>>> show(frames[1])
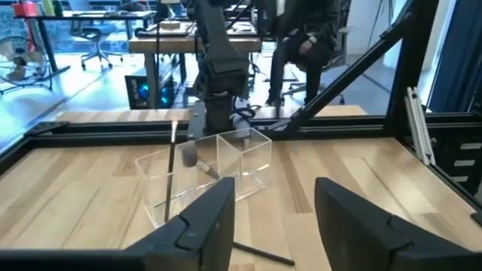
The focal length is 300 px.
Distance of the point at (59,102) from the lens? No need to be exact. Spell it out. Three hundred fourteen centimetres.
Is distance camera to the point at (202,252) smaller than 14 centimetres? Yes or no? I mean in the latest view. Yes.
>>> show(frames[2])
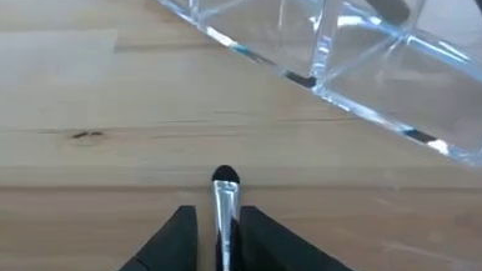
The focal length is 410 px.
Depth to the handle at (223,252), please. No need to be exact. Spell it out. Ten centimetres.
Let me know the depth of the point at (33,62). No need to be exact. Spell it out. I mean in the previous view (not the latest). Three hundred sixty centimetres.
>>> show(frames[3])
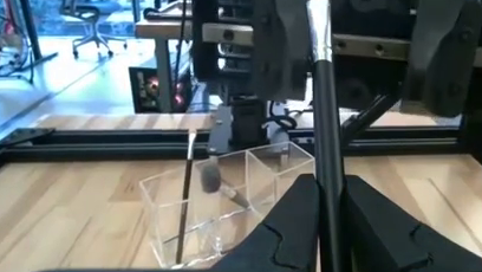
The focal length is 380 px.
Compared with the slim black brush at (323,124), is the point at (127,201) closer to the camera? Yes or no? No.
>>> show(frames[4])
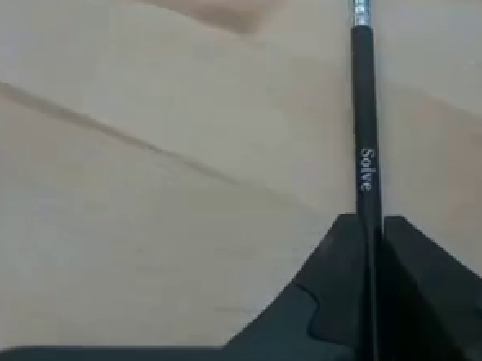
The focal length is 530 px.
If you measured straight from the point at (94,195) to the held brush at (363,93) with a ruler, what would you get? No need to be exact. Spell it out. Six centimetres.
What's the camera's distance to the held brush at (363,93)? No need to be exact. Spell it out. Twelve centimetres.
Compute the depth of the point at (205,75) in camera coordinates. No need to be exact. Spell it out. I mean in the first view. Fifty-four centimetres.
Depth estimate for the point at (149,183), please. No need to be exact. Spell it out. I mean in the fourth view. Twelve centimetres.
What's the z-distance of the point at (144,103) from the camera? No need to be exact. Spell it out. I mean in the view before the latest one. Two hundred forty-four centimetres.
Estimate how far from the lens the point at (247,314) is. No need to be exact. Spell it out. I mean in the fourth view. Ten centimetres.
